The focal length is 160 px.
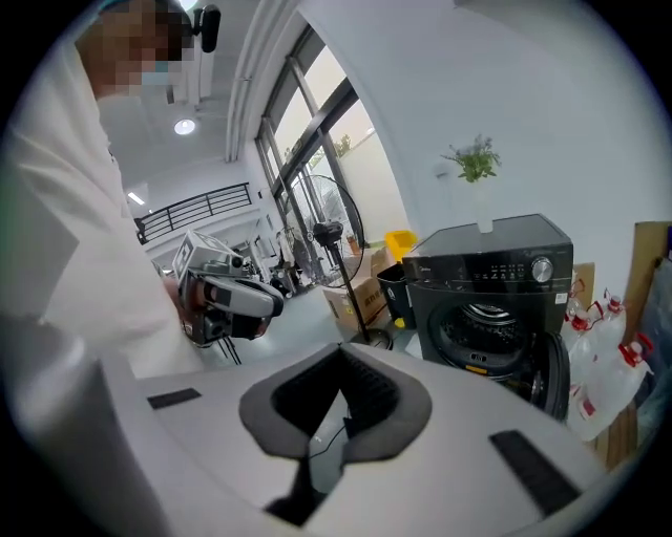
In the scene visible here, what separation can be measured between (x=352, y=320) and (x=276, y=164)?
3.728 meters

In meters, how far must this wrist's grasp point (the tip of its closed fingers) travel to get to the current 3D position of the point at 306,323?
2.247

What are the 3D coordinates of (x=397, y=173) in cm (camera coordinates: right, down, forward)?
(50.2, -79.7, 119.3)

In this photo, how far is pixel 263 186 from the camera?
152.20 inches

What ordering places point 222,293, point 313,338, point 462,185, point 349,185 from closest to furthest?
point 222,293, point 462,185, point 313,338, point 349,185

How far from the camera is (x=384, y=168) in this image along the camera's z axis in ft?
5.165

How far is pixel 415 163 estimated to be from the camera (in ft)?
3.416

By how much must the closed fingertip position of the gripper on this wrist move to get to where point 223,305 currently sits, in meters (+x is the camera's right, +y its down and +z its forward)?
(-0.128, -0.008, 0.054)

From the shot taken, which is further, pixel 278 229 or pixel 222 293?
pixel 278 229

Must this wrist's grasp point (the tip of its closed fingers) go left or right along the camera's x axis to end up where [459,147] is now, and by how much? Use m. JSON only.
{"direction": "right", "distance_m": 0.465}

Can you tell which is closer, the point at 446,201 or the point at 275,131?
the point at 446,201

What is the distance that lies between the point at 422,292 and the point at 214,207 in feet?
18.604

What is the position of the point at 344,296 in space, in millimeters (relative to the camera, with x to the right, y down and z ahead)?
(63, 274, 1477)

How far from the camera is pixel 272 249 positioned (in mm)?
4390

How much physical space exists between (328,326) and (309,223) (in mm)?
2150

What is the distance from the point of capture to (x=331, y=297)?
1705 mm

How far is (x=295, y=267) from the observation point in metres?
3.436

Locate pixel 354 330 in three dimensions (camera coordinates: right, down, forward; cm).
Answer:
(17.4, 68.9, 164.5)

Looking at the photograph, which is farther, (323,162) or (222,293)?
(323,162)

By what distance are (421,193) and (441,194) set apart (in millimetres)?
162

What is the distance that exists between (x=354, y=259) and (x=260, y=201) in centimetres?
373.9

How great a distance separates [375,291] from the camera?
5.418 feet

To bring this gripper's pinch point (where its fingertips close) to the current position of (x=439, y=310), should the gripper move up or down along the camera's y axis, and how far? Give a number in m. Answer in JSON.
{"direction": "down", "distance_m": 0.125}

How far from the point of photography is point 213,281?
165 mm

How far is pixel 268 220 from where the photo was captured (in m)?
4.114

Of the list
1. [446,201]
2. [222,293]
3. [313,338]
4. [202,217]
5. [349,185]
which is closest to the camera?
[222,293]

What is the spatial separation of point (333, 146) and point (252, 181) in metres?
3.376
